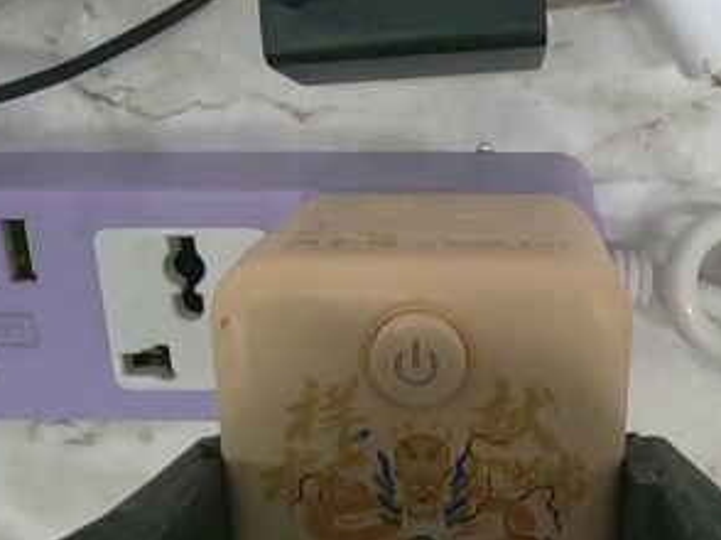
Between point column 511, row 254 and point column 155, row 290, the one lying at greater depth is point column 155, row 290.
Between point column 705, row 389 and point column 420, row 511, the one lying at greater depth is point column 705, row 389.
Between point column 464, row 204 and point column 231, row 222, the one lying at greater depth is point column 231, row 222.
The camera is separated from point column 567, row 384 by twelve centimetres.
